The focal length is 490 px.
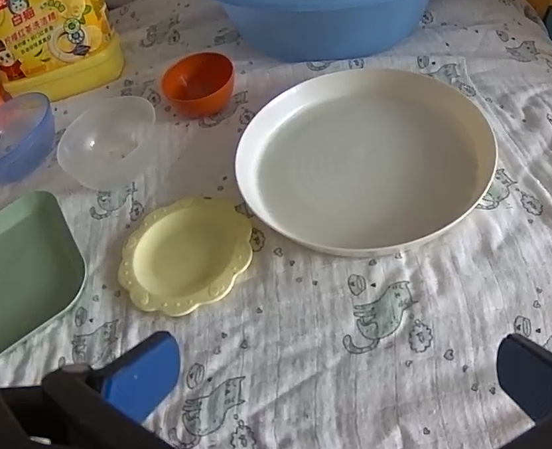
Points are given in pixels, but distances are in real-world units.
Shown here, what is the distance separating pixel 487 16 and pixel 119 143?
39.6cm

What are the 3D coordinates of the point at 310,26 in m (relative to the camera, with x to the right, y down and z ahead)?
(0.027, -0.168, 0.398)

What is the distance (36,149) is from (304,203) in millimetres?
259

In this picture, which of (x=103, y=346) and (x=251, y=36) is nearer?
(x=103, y=346)

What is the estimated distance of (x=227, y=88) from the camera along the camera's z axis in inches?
16.11

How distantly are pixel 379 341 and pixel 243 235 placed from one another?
118 mm

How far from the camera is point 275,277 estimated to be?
0.32 metres

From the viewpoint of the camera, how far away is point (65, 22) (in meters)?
0.44

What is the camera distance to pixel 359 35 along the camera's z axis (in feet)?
1.35

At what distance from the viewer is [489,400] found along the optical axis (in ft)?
0.77

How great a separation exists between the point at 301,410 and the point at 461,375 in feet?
0.29

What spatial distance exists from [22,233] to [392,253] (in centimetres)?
30.6

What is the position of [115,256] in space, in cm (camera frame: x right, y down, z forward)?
(-12.1, 2.4, 35.6)

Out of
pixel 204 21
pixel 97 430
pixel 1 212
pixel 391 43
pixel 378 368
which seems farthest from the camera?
pixel 204 21

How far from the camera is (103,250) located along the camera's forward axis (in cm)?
36.2

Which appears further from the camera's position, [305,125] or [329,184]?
[305,125]

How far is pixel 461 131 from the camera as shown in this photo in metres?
0.36

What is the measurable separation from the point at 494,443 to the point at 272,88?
34.4cm

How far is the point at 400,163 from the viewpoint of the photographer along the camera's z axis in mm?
356

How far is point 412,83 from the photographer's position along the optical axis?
390 mm

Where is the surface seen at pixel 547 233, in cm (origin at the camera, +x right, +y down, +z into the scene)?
(18.0, 0.6, 29.3)

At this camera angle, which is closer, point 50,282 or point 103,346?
point 103,346

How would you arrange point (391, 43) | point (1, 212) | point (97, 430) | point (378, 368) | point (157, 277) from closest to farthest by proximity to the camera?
point (97, 430) → point (378, 368) → point (157, 277) → point (1, 212) → point (391, 43)
